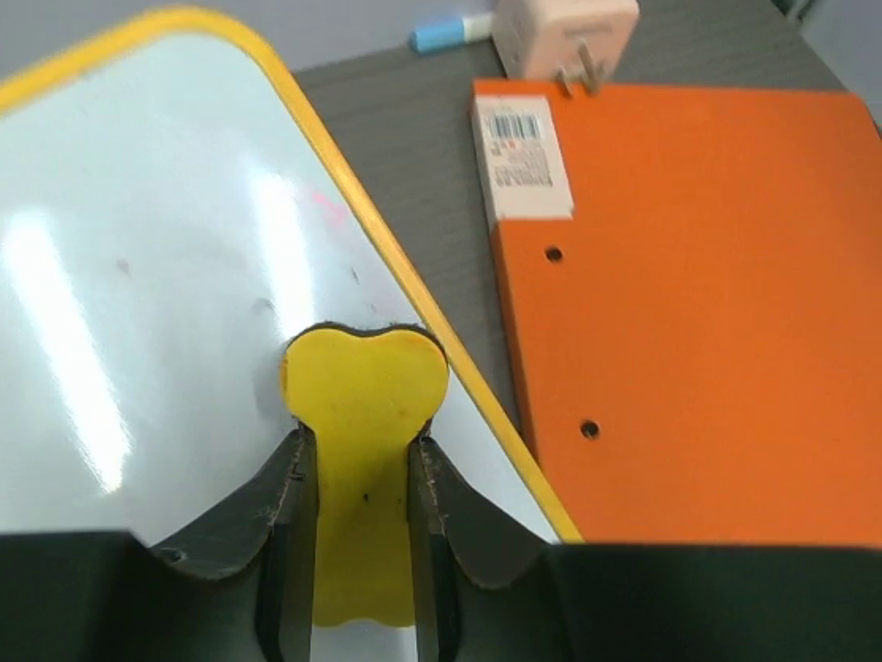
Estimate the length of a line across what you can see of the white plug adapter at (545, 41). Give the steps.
True size ~ 7.5 cm
Edge pixels: (494, 41), (627, 41)
Apparent size = 627 - 494 = 133 px
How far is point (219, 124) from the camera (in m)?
0.157
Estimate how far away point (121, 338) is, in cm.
14.9
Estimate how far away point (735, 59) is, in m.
0.377
